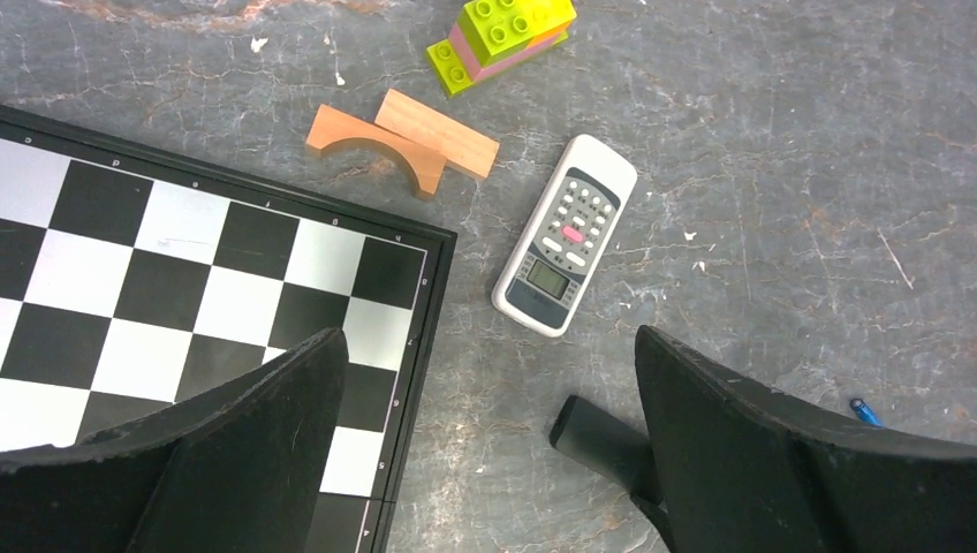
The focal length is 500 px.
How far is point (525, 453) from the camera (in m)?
0.327
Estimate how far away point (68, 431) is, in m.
0.231
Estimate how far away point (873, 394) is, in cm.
43.5
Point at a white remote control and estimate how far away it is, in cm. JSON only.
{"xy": [547, 273], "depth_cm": 32.0}
